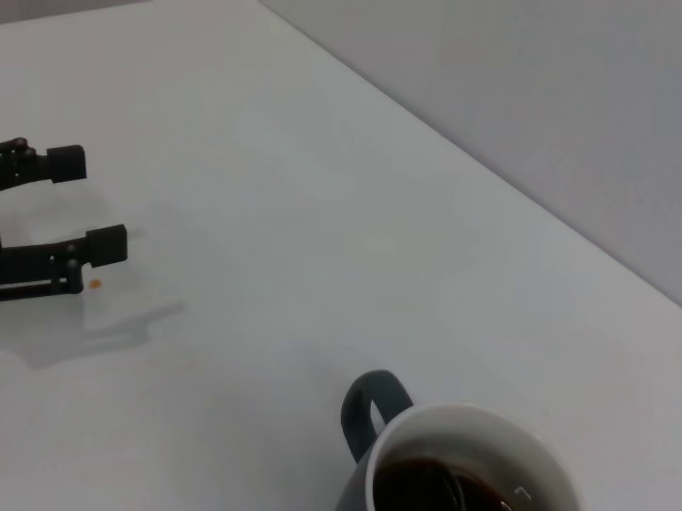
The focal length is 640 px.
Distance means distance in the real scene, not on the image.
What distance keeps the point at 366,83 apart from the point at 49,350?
0.366 meters

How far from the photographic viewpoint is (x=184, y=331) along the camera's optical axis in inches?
14.24

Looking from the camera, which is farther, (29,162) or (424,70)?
(424,70)

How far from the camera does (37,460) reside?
0.978 ft

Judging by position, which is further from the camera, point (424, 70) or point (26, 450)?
point (424, 70)

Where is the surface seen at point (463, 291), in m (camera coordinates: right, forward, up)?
(0.074, 0.417, -0.022)

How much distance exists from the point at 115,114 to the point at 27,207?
0.385 feet

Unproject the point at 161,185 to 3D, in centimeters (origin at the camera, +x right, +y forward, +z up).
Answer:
(-12.8, 44.6, 4.9)

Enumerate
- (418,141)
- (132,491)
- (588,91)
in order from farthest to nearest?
1. (418,141)
2. (588,91)
3. (132,491)

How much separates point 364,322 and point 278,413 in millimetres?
81

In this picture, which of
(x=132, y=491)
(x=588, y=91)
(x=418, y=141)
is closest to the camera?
(x=132, y=491)

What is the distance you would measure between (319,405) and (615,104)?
10.03 inches

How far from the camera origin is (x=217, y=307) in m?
0.377

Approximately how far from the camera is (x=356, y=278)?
411 millimetres

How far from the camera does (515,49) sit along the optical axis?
0.429 m

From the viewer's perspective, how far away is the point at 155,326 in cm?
36.1

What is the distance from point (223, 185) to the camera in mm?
456

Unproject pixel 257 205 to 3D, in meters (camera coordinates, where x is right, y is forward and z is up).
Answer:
(-0.063, 0.446, 0.035)

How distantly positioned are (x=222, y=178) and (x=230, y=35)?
0.218 meters

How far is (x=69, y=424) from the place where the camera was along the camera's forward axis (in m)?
0.313

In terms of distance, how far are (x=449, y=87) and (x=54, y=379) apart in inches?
13.23

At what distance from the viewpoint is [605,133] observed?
0.414 m

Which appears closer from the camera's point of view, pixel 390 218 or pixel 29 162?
pixel 29 162
